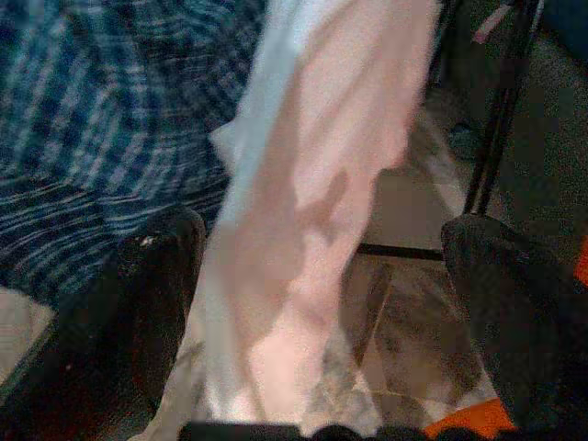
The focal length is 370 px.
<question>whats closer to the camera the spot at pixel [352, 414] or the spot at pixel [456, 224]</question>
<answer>The spot at pixel [456, 224]</answer>
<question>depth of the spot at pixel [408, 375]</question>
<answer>Roughly 0.699 m</answer>
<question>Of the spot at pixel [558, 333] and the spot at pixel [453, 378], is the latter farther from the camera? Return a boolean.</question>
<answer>True</answer>
